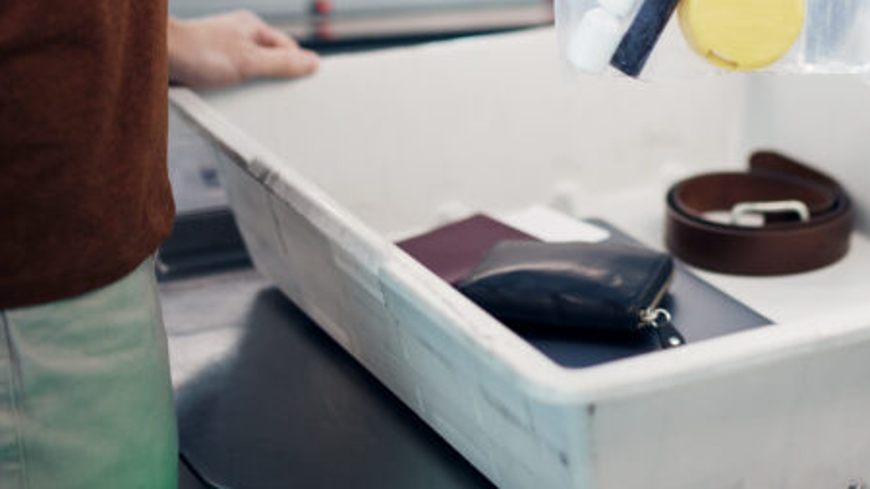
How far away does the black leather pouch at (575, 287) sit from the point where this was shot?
It's 107.9 centimetres away.
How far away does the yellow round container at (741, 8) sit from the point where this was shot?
It's 105.6 centimetres away.
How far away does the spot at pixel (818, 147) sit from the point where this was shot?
It's 143.9 centimetres away.
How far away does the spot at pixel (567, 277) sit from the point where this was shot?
It's 108.4 centimetres away.
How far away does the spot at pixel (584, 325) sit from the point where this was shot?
It's 107.9 centimetres away.
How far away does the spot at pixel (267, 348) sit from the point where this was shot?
It's 121.9 centimetres away.
